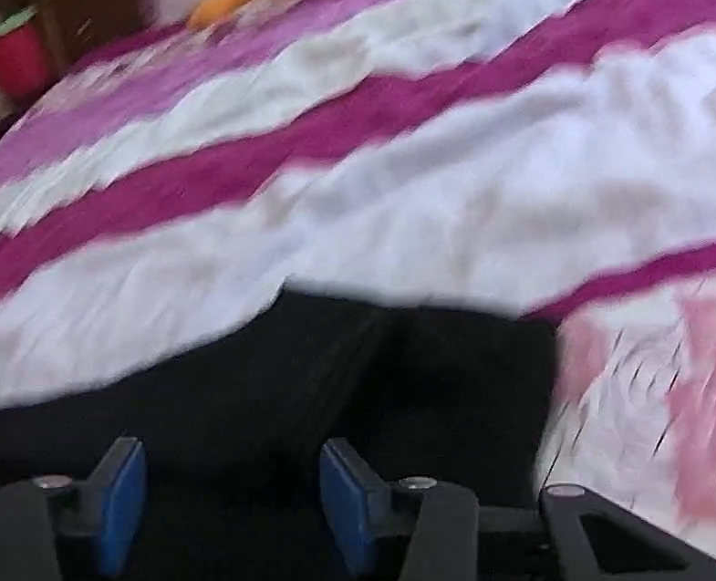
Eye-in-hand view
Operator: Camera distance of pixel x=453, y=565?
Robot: 0.074 m
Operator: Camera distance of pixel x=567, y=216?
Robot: 0.284 m
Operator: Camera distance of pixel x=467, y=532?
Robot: 0.082 m
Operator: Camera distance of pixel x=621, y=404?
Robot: 0.203 m
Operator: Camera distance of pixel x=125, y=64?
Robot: 1.507 m
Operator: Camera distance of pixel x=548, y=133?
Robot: 0.342 m
